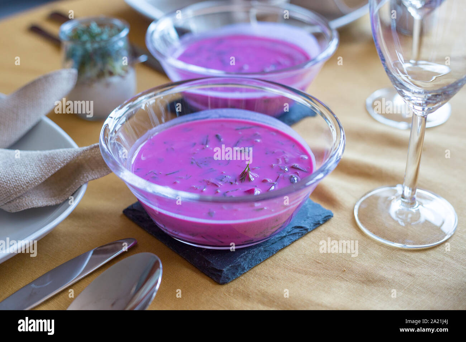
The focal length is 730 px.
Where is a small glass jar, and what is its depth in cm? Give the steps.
Position in the image: (98, 66)
Opposite edges: (94, 18), (102, 119)
Span in the image = sqrt((102 - 94)^2 + (119 - 18)^2) = 101 px
True span ≈ 7.9 cm
Distance = focal length * true span / span in the image = 730 * 7.9 / 101 = 57.1 cm
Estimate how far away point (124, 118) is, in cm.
47.6
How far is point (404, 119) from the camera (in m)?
0.582
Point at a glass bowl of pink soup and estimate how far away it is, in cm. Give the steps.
Position in the image: (220, 159)
Opposite edges: (103, 155), (338, 161)
Span in the image = sqrt((338 - 103)^2 + (161 - 155)^2) = 235 px
True span ≈ 14.8 cm
Distance = focal length * true span / span in the image = 730 * 14.8 / 235 = 46.0 cm
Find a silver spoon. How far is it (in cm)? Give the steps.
Position in the image: (123, 285)
Opposite edges: (68, 309), (161, 267)
Span in the image = sqrt((161 - 68)^2 + (309 - 267)^2) = 102 px
True span ≈ 5.7 cm
Distance = focal length * true span / span in the image = 730 * 5.7 / 102 = 40.8 cm
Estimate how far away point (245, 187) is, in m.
0.435
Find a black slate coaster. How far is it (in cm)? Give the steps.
Position in the image: (240, 256)
Opposite edges: (130, 219), (332, 215)
Span in the image = sqrt((332 - 130)^2 + (219 - 215)^2) = 202 px
True span ≈ 12.2 cm
Distance = focal length * true span / span in the image = 730 * 12.2 / 202 = 44.1 cm
